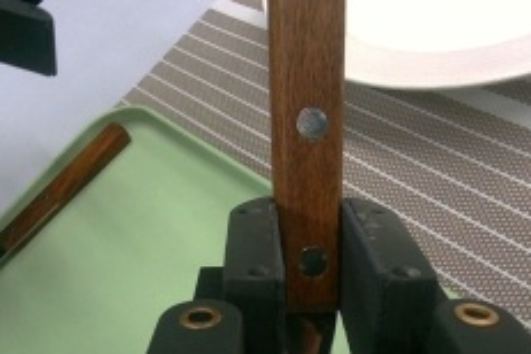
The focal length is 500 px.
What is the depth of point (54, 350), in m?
0.25
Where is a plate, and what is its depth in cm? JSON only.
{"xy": [444, 31], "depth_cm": 24.6}
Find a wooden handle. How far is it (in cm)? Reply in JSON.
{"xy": [113, 139], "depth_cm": 29.6}
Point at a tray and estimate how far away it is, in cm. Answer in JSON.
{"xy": [56, 325], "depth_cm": 25.7}
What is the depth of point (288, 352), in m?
0.10
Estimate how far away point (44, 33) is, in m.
0.19
